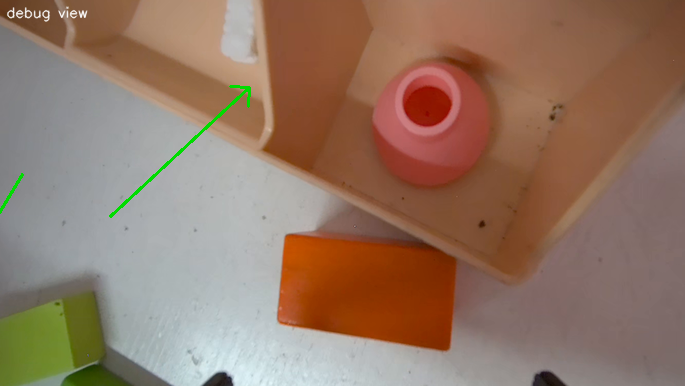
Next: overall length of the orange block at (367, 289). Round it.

6 cm

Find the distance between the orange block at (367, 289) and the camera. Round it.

12 cm

